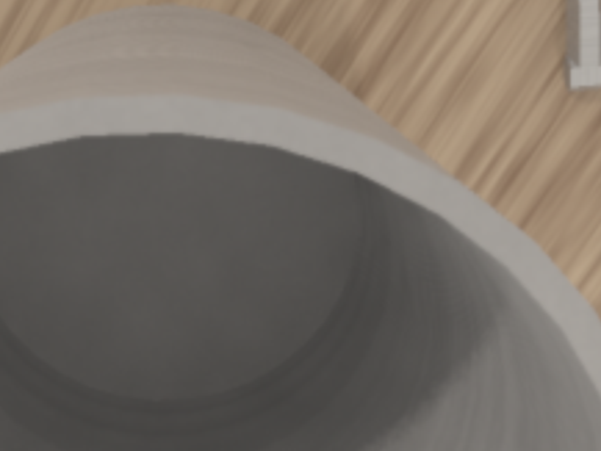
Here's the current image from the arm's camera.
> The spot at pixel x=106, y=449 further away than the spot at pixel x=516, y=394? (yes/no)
yes
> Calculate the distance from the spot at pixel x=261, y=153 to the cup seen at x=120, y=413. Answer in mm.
approx. 44mm
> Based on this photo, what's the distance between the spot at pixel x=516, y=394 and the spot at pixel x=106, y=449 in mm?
approx. 78mm
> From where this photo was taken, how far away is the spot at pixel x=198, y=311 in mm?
approx. 229mm
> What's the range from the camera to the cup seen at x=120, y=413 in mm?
approx. 229mm
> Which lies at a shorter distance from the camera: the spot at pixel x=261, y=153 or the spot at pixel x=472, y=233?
the spot at pixel x=472, y=233
